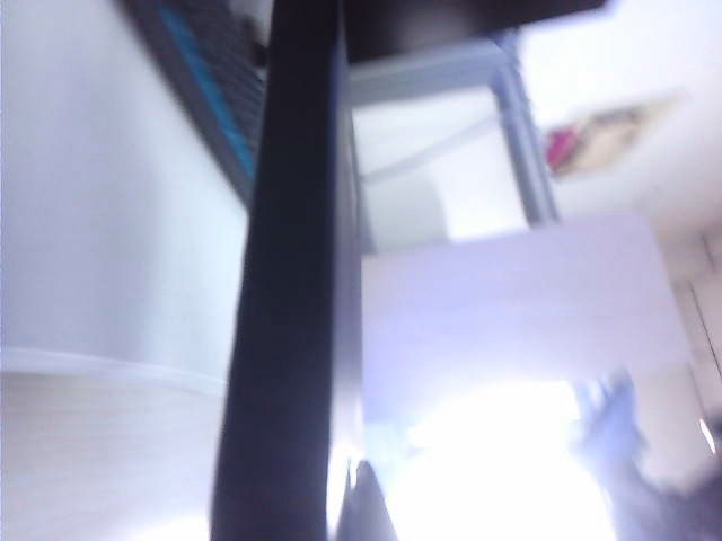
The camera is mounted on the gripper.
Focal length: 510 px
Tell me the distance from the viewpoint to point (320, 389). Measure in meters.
~0.061 m

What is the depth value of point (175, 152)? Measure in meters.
~0.267 m

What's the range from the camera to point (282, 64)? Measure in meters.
~0.088 m

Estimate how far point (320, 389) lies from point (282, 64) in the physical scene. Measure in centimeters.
~5.7 cm

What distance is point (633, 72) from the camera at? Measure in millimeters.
~1005 mm

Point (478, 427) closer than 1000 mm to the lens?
yes

